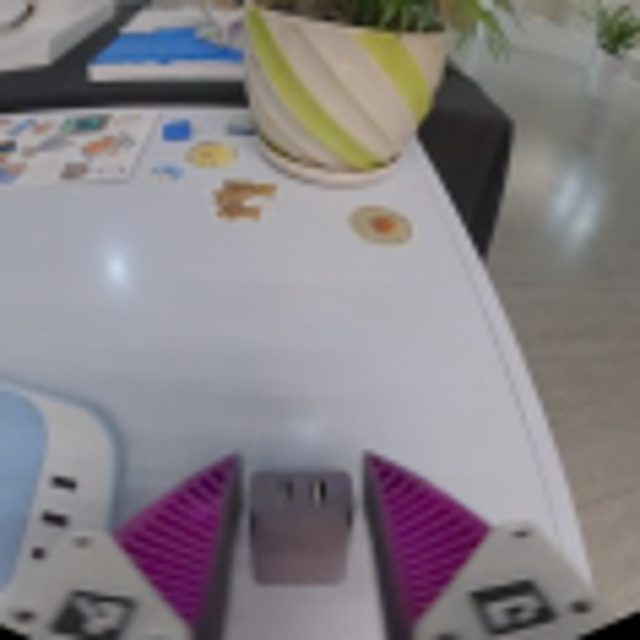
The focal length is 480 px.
- Could you work out the distance between the spot at x=501, y=382 and the spot at x=149, y=317?
(A) 11.5 cm
(B) 22.6 cm
(C) 44.7 cm
(D) 5.8 cm
- B
- Report the depth value at the spot at x=366, y=615.
(A) 26.2 cm
(B) 8.7 cm
(C) 12.6 cm
(D) 18.2 cm
- D
- How much distance separates the camera from the spot at x=149, y=317?
(A) 28.4 cm
(B) 13.1 cm
- A
- Give the depth of the spot at x=29, y=344 relative to the camera.
(A) 115.1 cm
(B) 25.4 cm
(C) 245.2 cm
(D) 54.0 cm
- B
